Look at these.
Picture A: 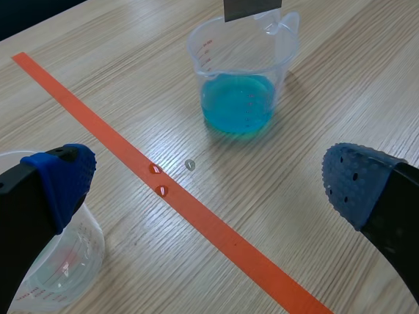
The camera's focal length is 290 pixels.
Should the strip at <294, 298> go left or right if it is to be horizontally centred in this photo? left
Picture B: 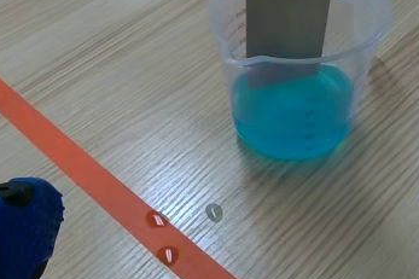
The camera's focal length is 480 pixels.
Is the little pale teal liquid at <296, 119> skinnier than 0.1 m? yes
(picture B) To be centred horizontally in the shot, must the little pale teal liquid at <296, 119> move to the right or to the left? left
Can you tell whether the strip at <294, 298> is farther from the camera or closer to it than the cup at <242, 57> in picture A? closer
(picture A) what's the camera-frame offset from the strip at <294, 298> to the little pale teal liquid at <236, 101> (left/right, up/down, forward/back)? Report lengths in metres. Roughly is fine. left: 0.03 m, up: 0.14 m, forward: 0.06 m
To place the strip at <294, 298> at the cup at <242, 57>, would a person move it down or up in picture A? up
